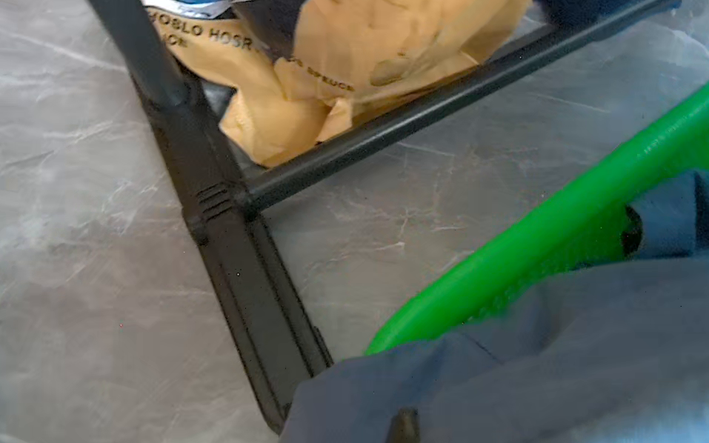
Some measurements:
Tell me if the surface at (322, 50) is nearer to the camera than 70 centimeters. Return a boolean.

True

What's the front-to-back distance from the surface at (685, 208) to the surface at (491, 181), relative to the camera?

10.0 centimeters

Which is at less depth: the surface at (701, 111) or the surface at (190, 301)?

The surface at (701, 111)

